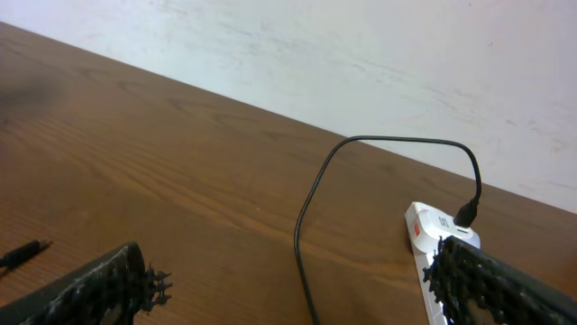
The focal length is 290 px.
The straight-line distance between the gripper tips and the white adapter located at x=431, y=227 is 0.286 meters.
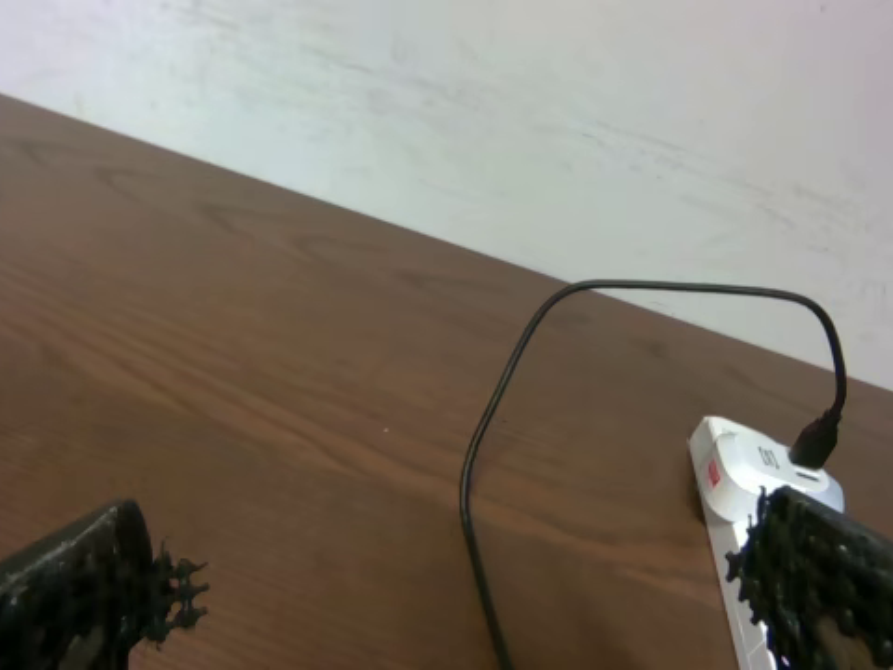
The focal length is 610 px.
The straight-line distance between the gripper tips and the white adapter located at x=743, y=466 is 0.287 meters.
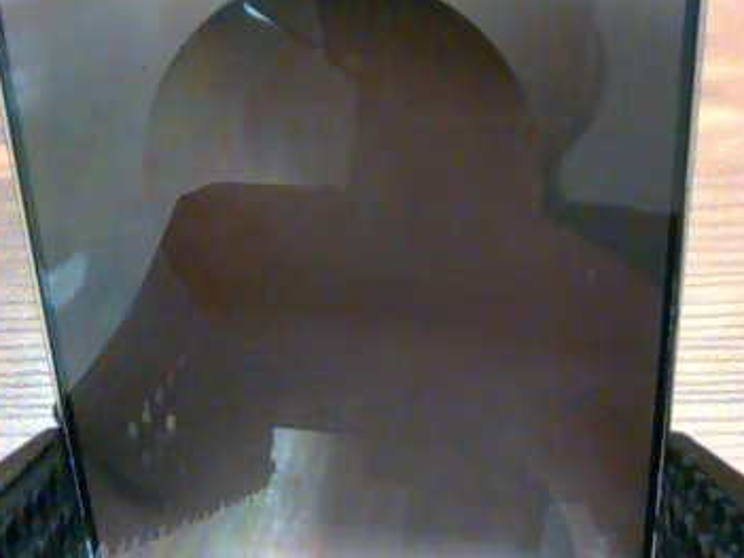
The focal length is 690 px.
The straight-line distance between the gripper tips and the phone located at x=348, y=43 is 0.058 meters.
